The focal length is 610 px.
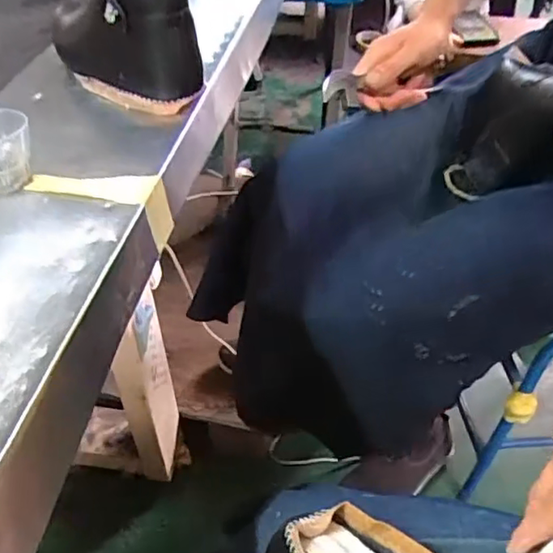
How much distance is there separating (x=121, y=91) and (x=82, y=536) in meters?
0.691

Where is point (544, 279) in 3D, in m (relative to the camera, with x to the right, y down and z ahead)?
(0.278, 0.007, 0.658)

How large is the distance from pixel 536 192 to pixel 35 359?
0.527 metres

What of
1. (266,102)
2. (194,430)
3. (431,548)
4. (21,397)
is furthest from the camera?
(266,102)

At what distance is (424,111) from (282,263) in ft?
0.804

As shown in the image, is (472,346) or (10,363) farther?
(472,346)

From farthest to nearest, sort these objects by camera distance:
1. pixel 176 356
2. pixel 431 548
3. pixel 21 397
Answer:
pixel 176 356, pixel 431 548, pixel 21 397

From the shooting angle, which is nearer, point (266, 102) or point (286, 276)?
point (286, 276)

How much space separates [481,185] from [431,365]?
0.688 feet

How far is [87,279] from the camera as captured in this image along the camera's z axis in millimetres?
424

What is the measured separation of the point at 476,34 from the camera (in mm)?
1219

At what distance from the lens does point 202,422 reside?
1.026 m

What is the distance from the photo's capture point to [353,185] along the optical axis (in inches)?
28.81

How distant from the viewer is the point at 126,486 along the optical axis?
3.214 ft

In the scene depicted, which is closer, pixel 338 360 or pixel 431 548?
pixel 431 548

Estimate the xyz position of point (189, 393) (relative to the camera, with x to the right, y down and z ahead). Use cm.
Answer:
(-15.3, 20.8, 105.1)

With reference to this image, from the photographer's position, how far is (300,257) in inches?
28.02

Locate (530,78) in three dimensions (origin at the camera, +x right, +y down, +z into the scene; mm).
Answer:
(252, -192, 656)

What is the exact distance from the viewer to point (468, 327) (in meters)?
0.672

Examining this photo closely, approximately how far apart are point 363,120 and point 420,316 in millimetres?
244

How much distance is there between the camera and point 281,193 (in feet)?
2.406

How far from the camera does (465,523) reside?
0.447 meters

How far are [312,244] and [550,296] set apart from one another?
26.4 centimetres
